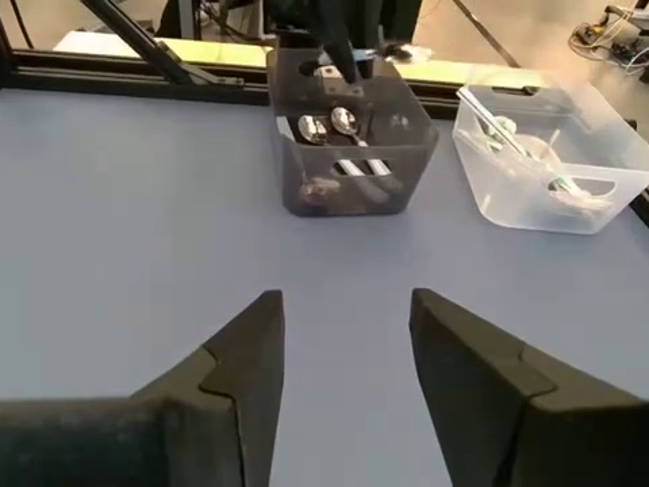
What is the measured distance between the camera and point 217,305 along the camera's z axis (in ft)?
1.090

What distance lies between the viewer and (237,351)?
73 mm

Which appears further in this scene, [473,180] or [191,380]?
[473,180]

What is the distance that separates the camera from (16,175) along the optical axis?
407 millimetres

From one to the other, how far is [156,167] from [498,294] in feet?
1.135

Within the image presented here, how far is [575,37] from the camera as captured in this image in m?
3.536

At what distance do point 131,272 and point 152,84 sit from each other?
291 millimetres

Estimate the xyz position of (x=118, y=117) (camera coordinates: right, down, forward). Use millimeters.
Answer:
(-240, -147, 499)

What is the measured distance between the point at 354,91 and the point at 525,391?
48.8 cm

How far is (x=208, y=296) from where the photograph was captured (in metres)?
0.336

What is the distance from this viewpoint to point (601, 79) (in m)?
3.014

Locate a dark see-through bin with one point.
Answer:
(350,161)

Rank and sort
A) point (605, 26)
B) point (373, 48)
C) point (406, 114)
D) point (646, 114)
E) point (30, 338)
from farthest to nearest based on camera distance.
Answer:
1. point (605, 26)
2. point (646, 114)
3. point (406, 114)
4. point (373, 48)
5. point (30, 338)

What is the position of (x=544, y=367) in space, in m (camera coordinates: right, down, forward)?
(0.034, 0.019, 0.070)

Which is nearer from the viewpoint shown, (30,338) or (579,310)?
(30,338)

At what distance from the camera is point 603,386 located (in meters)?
0.065

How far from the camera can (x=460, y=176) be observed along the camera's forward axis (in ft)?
1.622

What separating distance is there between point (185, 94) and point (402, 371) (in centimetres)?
42.1
